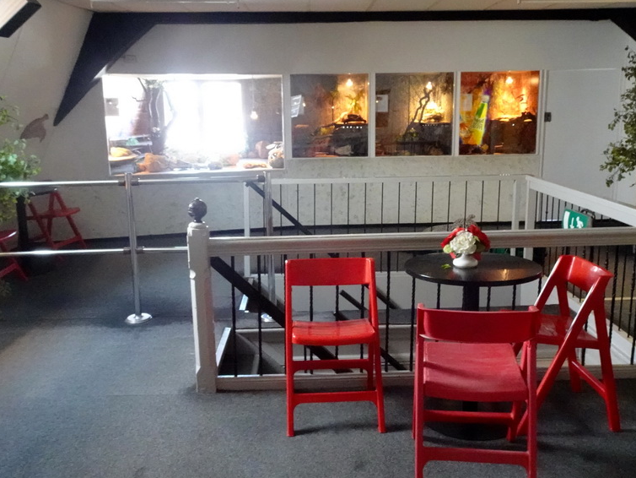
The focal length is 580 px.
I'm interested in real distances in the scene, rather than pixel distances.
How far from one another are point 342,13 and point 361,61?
61 cm

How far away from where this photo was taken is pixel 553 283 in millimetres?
2989

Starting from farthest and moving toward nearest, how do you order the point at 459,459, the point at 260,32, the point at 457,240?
1. the point at 260,32
2. the point at 457,240
3. the point at 459,459

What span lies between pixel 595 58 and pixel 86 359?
673cm

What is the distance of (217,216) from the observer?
291 inches

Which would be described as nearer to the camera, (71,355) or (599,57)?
(71,355)

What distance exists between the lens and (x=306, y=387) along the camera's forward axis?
10.4 feet

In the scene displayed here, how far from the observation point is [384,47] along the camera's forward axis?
701cm

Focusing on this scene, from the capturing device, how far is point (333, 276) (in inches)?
118

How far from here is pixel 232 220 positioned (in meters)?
7.43

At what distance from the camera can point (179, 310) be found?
4.70 m

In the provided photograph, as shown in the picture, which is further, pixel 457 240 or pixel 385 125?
pixel 385 125

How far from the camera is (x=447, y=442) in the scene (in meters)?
2.76

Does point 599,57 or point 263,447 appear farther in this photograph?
point 599,57

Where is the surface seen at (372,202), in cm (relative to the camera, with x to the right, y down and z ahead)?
(72, -49, 753)

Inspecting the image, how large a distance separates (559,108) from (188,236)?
5855 mm

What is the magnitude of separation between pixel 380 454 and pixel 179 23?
5.76m

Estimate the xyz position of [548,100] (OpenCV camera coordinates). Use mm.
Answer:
(2940, -1759, 7212)

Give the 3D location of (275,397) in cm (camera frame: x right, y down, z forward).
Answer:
(-23, 86, 316)

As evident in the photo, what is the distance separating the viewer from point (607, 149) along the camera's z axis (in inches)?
288

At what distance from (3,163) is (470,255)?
3.48 metres

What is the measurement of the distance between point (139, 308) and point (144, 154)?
3.51 m

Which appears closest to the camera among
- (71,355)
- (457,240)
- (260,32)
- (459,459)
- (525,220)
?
(459,459)
